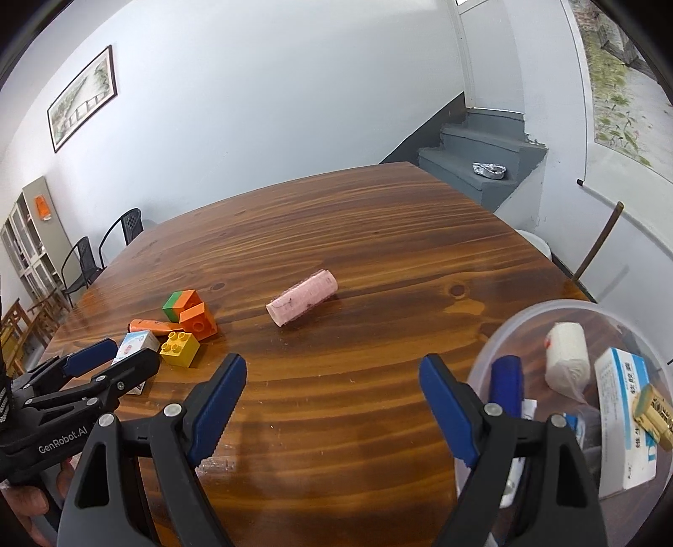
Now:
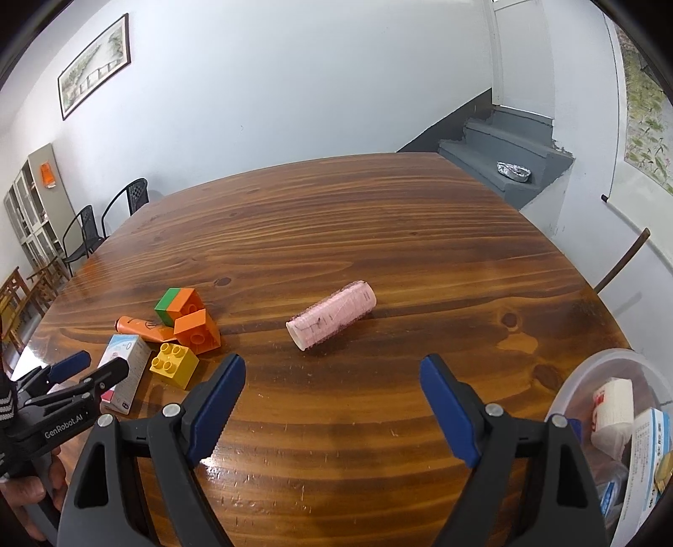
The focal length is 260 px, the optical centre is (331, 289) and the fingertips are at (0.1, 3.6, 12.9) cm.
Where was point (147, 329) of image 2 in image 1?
[156, 325]
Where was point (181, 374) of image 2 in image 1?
[185, 354]
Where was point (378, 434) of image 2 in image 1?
[339, 382]
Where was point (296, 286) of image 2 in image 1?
[277, 283]
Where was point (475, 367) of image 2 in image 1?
[423, 327]
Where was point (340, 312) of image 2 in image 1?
[307, 294]
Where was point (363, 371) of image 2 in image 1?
[327, 337]
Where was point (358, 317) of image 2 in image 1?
[323, 299]
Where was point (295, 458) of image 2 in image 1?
[274, 406]
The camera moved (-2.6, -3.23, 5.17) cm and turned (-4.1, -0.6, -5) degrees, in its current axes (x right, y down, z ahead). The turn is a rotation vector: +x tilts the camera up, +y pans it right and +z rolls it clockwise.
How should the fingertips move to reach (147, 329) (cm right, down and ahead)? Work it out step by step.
Match in image 1: (156, 325)
Lens distortion: too large to triangulate
Estimated depth ≈ 20.0 cm
Right of the camera ≈ -17.4 cm
Down from the camera ≈ 3.8 cm
From the fingertips = (right, down, depth) − fingertips = (-17.4, 3.8, 20.0) − (0.1, 3.6, 12.9) = (-17.5, 0.2, 7.1) cm
Between the fingers? no
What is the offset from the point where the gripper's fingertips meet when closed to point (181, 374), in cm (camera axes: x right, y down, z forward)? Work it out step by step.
Match in image 1: (185, 354)
Lens distortion: too large to triangulate
Estimated depth ≈ 17.4 cm
Right of the camera ≈ -11.9 cm
Down from the camera ≈ 6.8 cm
From the fingertips = (right, down, depth) − fingertips = (-11.9, 6.8, 17.4) − (0.1, 3.6, 12.9) = (-12.0, 3.2, 4.5) cm
Between the fingers? no
